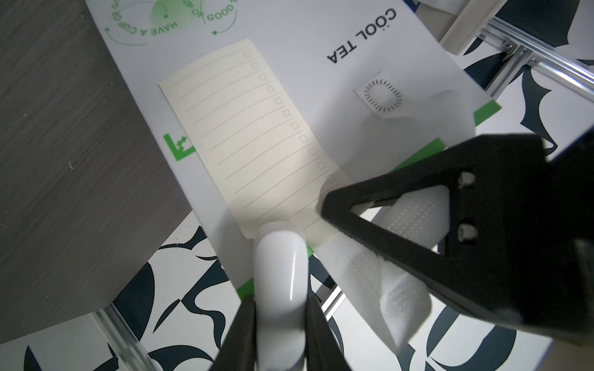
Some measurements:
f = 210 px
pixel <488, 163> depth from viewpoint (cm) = 8.1
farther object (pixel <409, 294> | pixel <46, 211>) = pixel <46, 211>
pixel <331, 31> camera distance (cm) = 14.5
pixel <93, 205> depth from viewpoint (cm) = 31.4
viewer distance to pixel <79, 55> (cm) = 20.2
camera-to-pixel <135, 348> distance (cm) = 52.3
